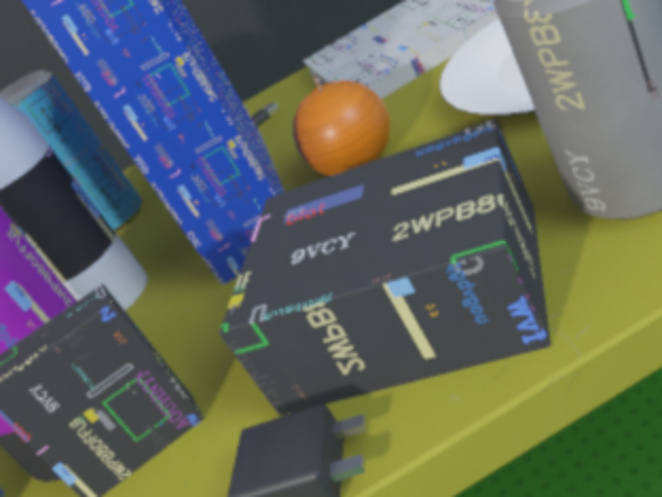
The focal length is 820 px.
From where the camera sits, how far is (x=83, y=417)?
1.333 feet

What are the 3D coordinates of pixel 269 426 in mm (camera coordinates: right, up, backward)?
(-27, -78, -372)

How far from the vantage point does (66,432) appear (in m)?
0.405

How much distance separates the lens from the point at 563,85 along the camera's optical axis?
0.356 metres

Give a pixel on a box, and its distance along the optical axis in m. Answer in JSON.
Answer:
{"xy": [390, 275], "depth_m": 0.349}

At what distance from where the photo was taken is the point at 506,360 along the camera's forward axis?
0.365 m

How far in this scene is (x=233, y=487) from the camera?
35.3cm

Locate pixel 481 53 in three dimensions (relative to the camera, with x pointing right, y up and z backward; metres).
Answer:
(0.113, 0.146, -0.599)

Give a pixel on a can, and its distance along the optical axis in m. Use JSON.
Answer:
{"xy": [75, 144], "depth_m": 0.640}

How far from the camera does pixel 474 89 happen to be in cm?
55.9

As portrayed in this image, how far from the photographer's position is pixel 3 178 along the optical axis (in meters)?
0.507

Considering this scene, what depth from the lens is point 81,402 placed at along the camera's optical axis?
40.3cm
